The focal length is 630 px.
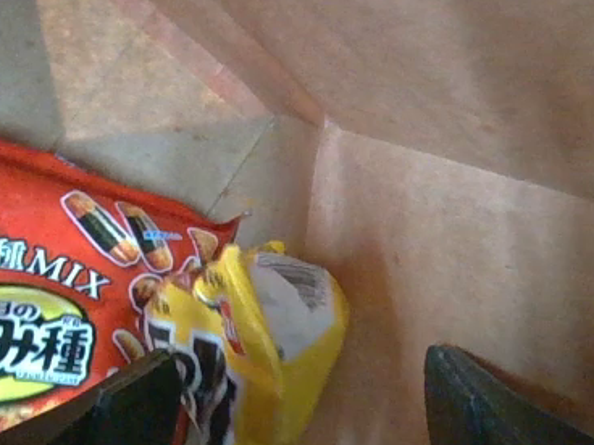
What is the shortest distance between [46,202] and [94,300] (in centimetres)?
3.2

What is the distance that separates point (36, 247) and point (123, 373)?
7.7 centimetres

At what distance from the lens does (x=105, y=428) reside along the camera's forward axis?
0.10m

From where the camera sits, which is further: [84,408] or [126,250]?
[126,250]

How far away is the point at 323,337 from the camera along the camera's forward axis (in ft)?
0.50

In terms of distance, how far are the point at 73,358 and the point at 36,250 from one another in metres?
0.03

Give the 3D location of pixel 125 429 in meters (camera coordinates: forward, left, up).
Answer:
(0.108, 0.030, -0.036)

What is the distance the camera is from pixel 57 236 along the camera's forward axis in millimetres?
185

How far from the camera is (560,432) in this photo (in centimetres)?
8.8

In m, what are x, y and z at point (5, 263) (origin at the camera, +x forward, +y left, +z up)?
(0.179, 0.081, -0.012)

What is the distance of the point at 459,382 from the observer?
0.12 m

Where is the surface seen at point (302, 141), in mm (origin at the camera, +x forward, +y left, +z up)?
(220, -2, 27)

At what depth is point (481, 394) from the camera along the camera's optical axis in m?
0.11

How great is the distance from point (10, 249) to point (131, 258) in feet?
0.11

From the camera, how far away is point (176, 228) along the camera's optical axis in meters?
0.20

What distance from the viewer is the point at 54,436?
0.298ft

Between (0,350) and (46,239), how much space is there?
0.03m

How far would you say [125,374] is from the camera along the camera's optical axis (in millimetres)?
124
